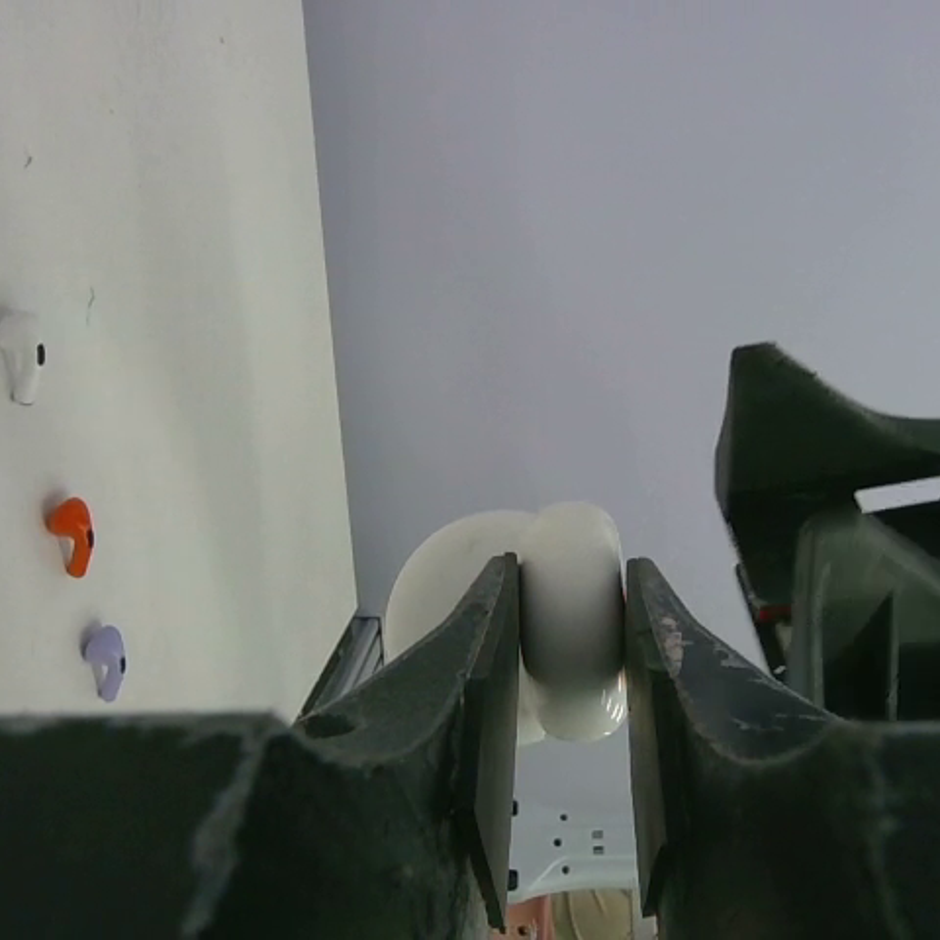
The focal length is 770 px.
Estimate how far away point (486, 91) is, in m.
0.700
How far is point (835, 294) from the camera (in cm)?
76.2
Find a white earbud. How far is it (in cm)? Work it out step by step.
Position in the image: (16, 333)
Opposite edges: (13, 312), (31, 403)
Apparent span = sqrt((31 - 13)^2 + (403 - 312)^2) = 93 px
Actual span ≈ 3.2 cm
Distance = focal length * actual span / apparent span = 770 * 3.2 / 93 = 26.5 cm
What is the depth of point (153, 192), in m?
0.371
